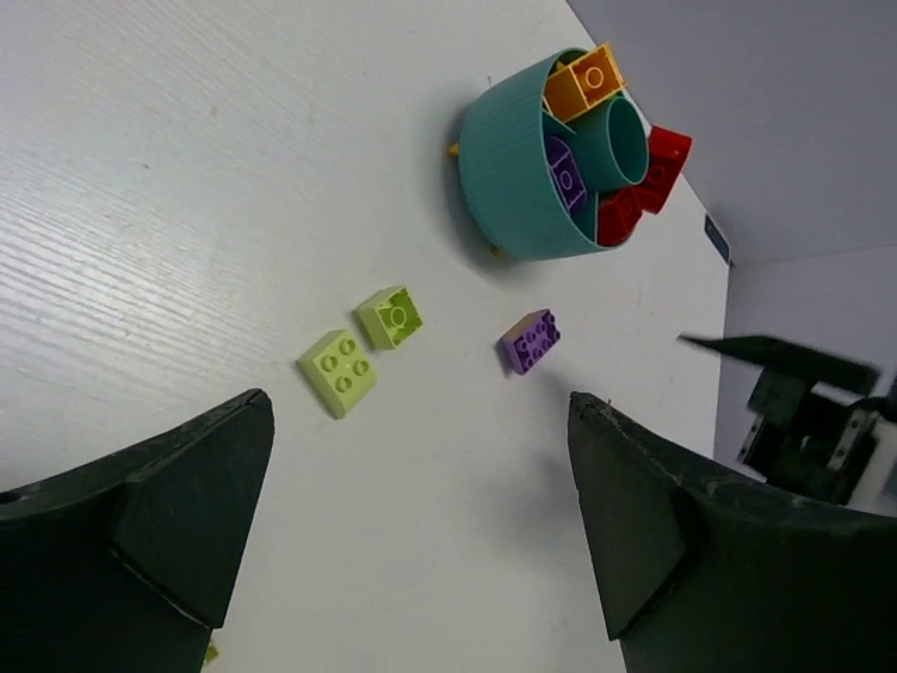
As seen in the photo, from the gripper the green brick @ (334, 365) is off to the left.
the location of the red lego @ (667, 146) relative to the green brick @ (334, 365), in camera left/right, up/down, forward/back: 0.236 m to the right, 0.162 m up and 0.087 m forward
